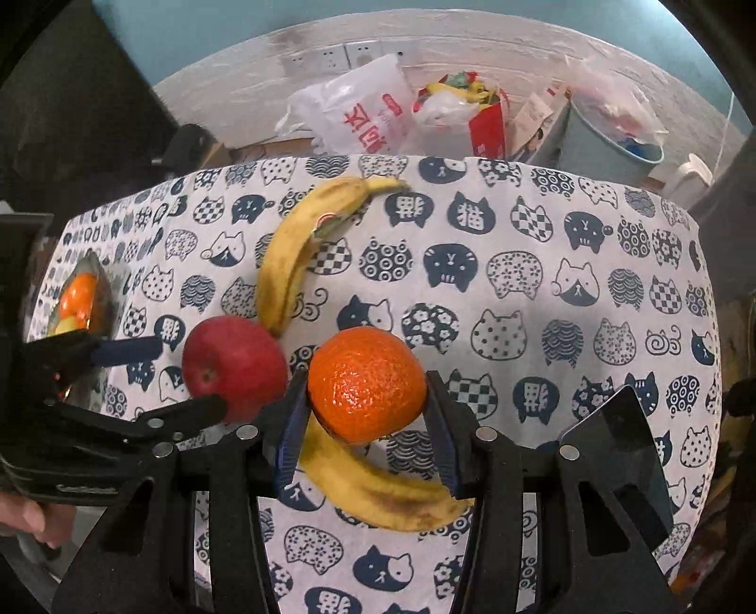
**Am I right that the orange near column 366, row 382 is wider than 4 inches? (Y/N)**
N

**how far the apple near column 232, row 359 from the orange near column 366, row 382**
4.0 inches

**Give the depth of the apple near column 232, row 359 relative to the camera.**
6.2 inches

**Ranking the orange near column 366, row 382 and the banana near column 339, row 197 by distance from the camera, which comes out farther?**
The banana

